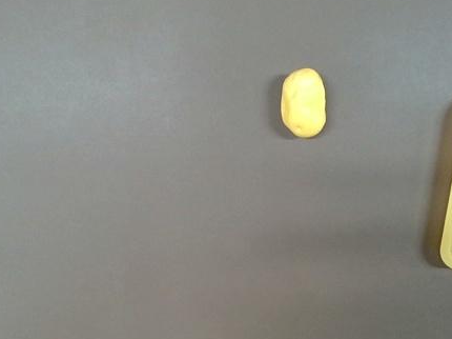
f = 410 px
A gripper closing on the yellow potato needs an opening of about 59 millimetres.
